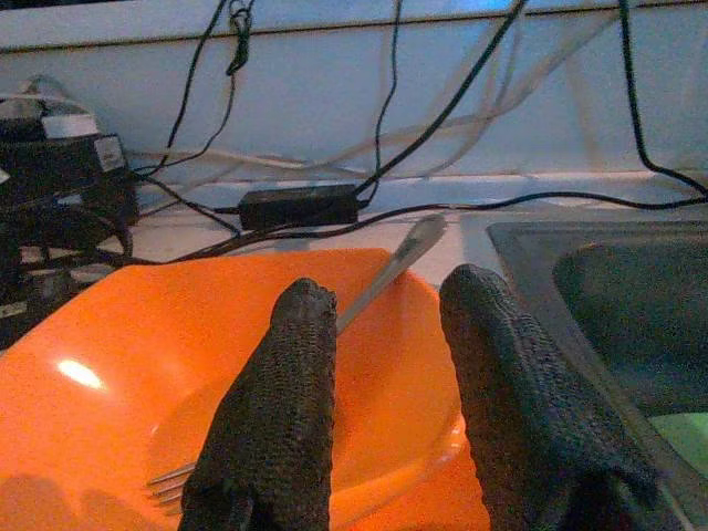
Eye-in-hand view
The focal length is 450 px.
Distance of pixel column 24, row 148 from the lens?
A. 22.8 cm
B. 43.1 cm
B
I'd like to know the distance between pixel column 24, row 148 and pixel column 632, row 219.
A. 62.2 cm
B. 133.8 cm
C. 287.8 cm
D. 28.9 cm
A
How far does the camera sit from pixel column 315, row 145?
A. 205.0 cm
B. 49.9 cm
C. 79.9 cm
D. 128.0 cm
B
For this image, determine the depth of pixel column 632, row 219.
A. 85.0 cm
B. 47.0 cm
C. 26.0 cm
B
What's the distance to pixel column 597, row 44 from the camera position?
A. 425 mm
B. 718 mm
A
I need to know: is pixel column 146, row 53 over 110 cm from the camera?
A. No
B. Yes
A
